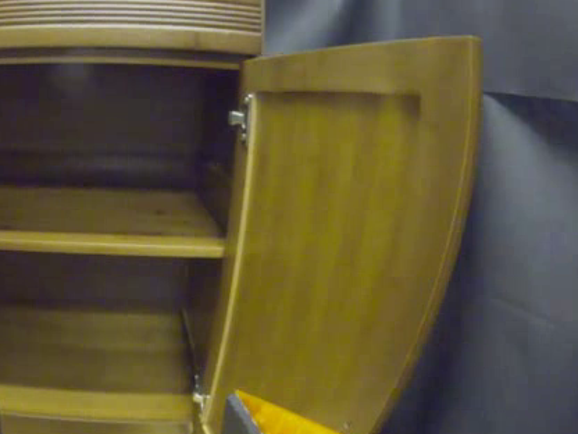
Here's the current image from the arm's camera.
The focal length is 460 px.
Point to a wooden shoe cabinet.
x=22, y=6
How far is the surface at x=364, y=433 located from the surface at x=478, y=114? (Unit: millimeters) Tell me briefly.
Around 216 mm, point to point.
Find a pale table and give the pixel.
The camera can't see the pale table from here.
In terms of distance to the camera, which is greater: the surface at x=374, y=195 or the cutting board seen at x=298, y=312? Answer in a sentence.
I can't answer that: there isn't a cutting board in the photo.
